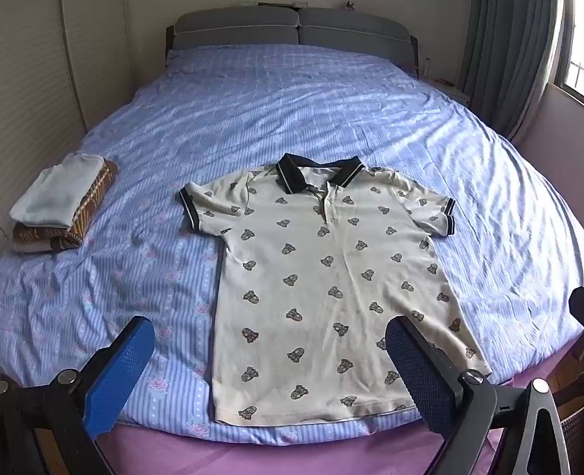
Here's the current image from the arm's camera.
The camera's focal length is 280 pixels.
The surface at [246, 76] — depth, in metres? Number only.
1.144
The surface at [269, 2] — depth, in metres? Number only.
1.564
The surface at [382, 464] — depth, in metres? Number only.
0.255
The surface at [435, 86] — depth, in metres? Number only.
1.925
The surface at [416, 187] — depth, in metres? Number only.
0.563
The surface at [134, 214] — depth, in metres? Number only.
0.467
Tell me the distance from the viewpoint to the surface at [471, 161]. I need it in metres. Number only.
0.694
